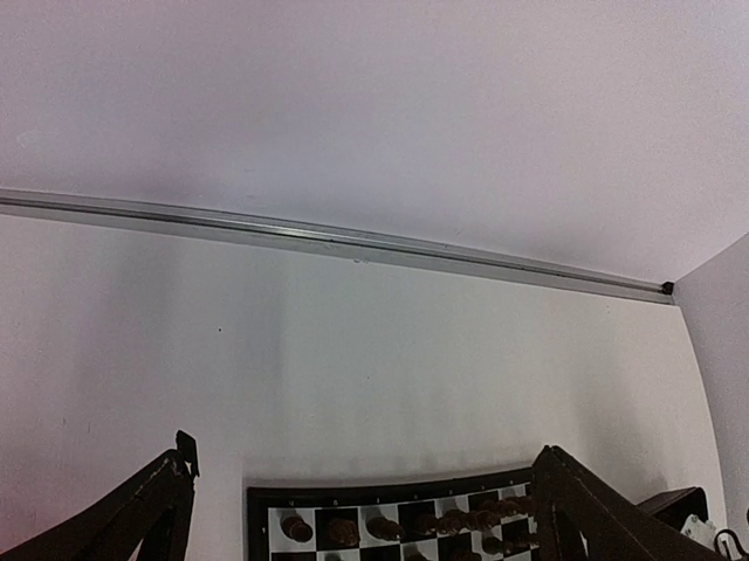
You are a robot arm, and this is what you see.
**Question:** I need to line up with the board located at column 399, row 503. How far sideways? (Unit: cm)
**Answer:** right by 2.8 centimetres

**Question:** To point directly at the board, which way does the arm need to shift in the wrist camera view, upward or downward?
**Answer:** down

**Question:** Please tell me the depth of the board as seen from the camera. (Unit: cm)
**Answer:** 26.5 centimetres

